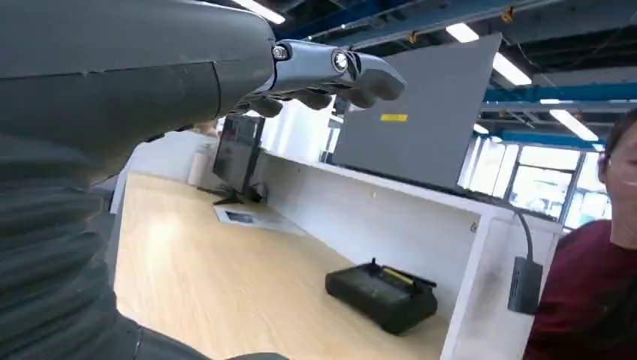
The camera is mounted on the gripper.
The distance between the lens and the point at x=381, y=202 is 87.3 centimeters.
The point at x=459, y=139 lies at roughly 50.4 centimeters from the camera.
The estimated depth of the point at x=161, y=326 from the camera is 41.4 centimeters.
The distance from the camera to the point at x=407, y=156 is 58.8 centimeters.
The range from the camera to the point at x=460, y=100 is 51.9 centimeters.
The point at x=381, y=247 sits 84.1 centimeters from the camera.
